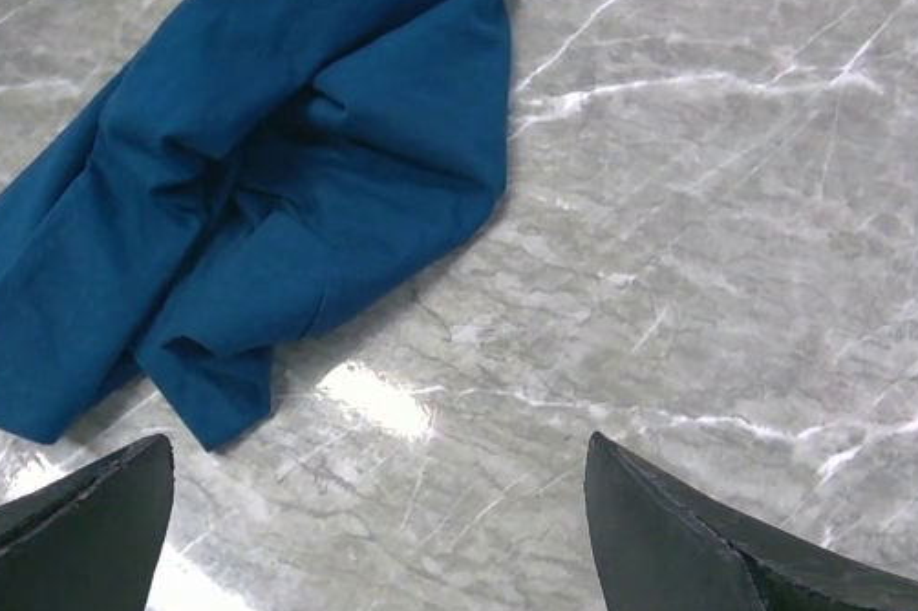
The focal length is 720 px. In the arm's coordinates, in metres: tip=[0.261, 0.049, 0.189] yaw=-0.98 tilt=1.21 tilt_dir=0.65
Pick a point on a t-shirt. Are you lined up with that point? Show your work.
T-shirt: pixel (260, 171)
Where the gripper would land if lowered straight down: (456, 539)
Gap right in the image ≈ -0.096 m
Gap up in the image ≈ 0.187 m
Image right, in the arm's axes = (cos(yaw), sin(yaw)) = (cos(-0.98), sin(-0.98)) = (0.557, -0.830)
Image up, in the arm's axes = (-sin(yaw), cos(yaw)) = (0.830, 0.557)
Move = gap right × image right + gap up × image up = -0.096 × (0.557, -0.830) + 0.187 × (0.830, 0.557) = (0.102, 0.184) m
Goal = tip + move = (0.261, 0.049) + (0.102, 0.184) = (0.363, 0.233) m
Distance to move = √(0.102² + 0.184²) = 0.210 m
Lined up (within 0.02 m)? 0.210 ≥ 0.02, so no
